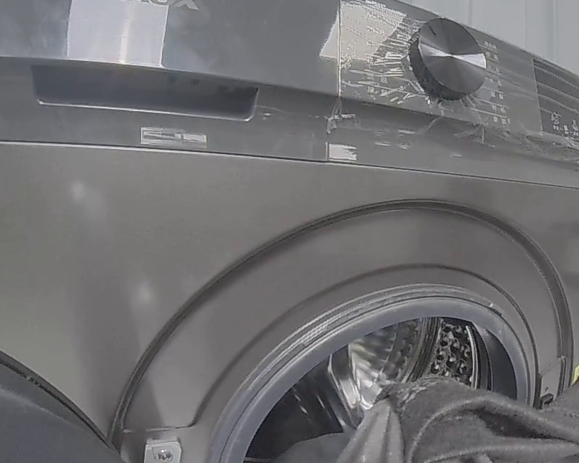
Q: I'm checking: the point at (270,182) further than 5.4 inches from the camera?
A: Yes
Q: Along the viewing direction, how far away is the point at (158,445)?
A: ~9.1 inches
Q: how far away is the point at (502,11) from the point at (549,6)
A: ~10.6 inches
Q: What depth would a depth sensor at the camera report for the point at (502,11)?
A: ~34.1 inches
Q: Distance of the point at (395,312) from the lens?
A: ~10.1 inches
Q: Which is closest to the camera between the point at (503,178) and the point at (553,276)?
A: The point at (503,178)
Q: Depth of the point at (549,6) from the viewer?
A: ~36.0 inches
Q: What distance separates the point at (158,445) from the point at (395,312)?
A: ~7.3 inches
